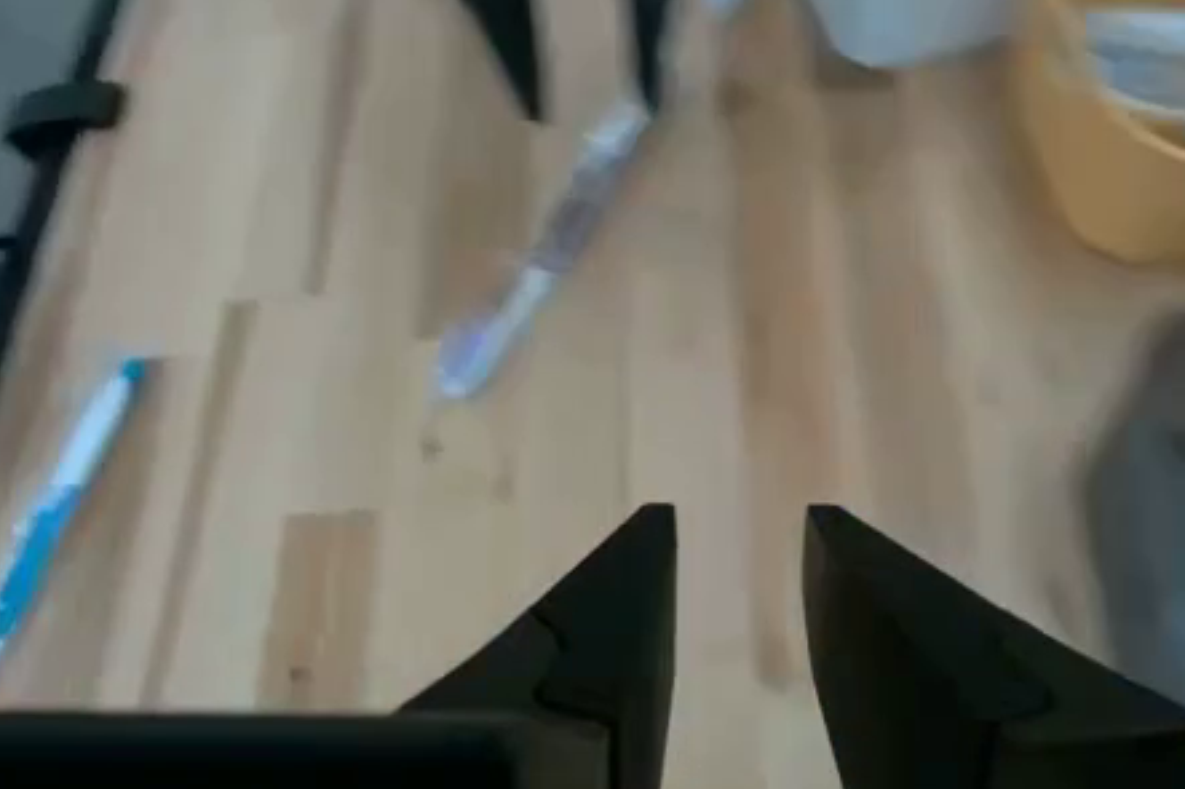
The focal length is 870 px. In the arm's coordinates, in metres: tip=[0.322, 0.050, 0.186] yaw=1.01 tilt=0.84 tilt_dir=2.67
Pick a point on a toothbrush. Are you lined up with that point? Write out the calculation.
Toothbrush: pixel (36, 536)
Going straight down, the gripper lands at: (750, 722)
Gap right in the image ≈ -0.272 m
Gap up in the image ≈ 0.067 m
Image right, in the arm's axes = (cos(yaw), sin(yaw)) = (cos(1.01), sin(1.01)) = (0.532, 0.847)
Image up, in the arm's axes = (-sin(yaw), cos(yaw)) = (-0.847, 0.532)
Move = gap right × image right + gap up × image up = -0.272 × (0.532, 0.847) + 0.067 × (-0.847, 0.532) = (-0.201, -0.195) m
Goal = tip + move = (0.322, 0.050) + (-0.201, -0.195) = (0.121, -0.145) m
Distance to move = √((-0.201)² + (-0.195)²) = 0.280 m
Lined up (within 0.02 m)? 0.280 ≥ 0.02, so no
